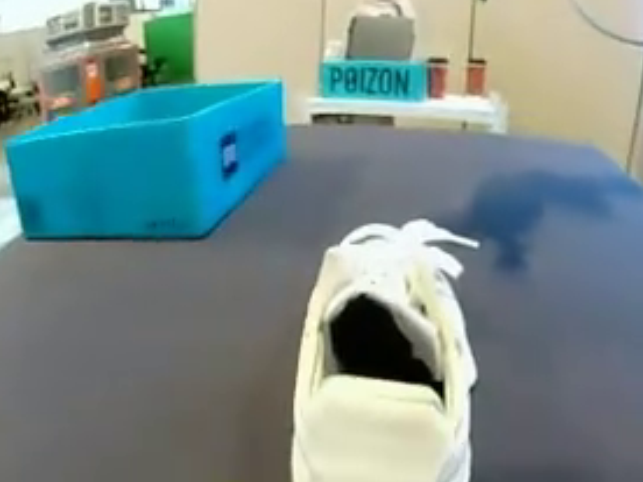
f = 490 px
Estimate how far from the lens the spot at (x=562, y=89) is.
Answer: around 2016 millimeters
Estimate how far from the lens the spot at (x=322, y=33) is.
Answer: around 2467 millimeters
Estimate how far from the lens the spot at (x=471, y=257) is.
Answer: around 492 millimeters
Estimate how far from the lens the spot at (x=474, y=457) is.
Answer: around 254 millimeters
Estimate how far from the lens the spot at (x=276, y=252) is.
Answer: around 520 millimeters
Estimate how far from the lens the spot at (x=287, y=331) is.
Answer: around 386 millimeters
